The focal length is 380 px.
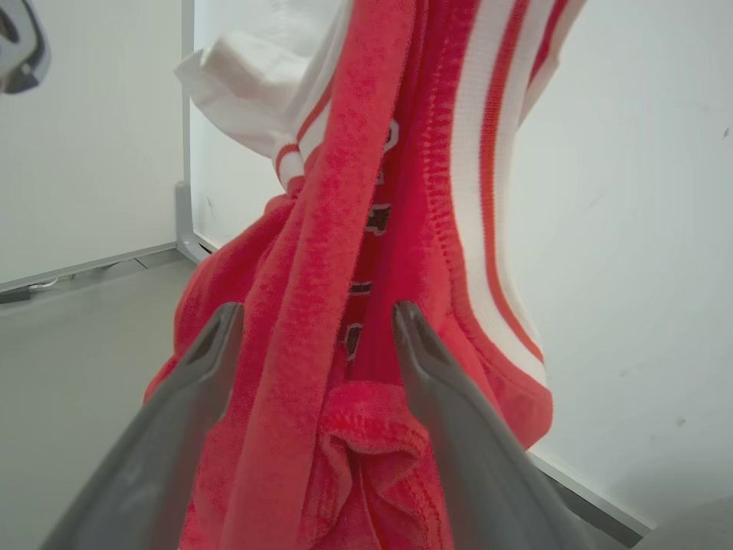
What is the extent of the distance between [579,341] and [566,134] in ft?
0.927

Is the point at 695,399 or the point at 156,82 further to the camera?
the point at 156,82

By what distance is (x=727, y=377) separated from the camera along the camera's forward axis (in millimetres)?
472

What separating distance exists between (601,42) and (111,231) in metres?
0.902

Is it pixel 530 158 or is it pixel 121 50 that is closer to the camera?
pixel 530 158

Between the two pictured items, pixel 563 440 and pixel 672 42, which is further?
pixel 563 440

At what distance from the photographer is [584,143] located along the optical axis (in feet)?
1.657

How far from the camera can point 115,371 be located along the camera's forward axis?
545mm

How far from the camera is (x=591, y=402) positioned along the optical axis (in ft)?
1.872

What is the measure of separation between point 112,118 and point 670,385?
3.323 ft

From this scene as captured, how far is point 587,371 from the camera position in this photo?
56.4 centimetres

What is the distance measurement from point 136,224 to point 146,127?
0.698 ft

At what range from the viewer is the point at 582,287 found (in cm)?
54.4

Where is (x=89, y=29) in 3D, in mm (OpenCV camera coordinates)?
(-449, -401, 587)

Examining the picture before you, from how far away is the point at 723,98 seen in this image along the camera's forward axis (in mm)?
421

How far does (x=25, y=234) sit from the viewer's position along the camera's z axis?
0.609 metres

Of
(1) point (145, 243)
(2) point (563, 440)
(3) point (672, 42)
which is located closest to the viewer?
(3) point (672, 42)

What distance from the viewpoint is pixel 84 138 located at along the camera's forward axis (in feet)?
2.183

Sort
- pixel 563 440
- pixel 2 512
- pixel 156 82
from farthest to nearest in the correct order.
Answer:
pixel 156 82
pixel 563 440
pixel 2 512

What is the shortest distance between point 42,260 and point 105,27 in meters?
0.423

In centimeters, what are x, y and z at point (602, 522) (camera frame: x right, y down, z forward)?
(37.5, 39.1, 59.1)

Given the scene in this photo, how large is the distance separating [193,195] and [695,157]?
930mm

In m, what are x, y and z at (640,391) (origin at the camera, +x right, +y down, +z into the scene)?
(0.373, 0.160, 0.532)
